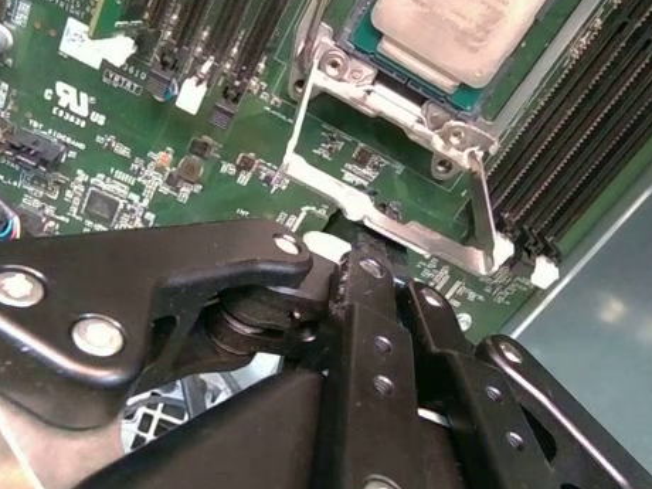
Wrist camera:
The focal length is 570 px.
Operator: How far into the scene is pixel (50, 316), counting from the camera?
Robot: 6.7 cm.
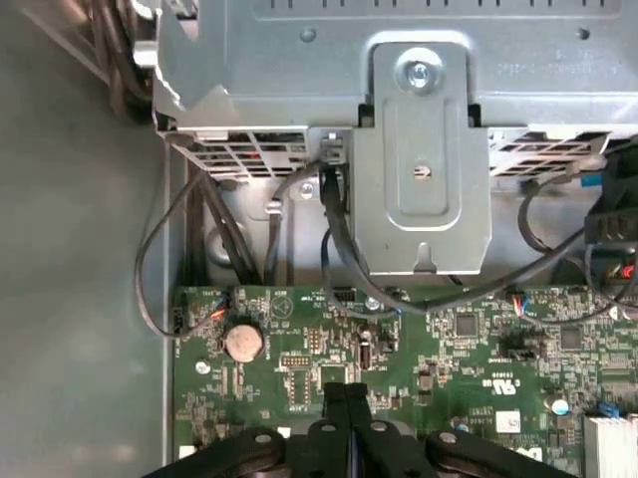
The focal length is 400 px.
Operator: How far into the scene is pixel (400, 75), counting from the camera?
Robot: 14.1 cm.
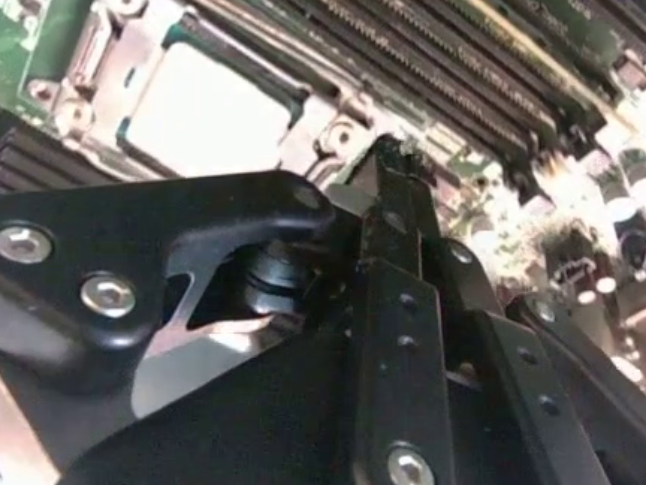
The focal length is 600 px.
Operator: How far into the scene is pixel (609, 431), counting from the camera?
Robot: 9.4 cm.
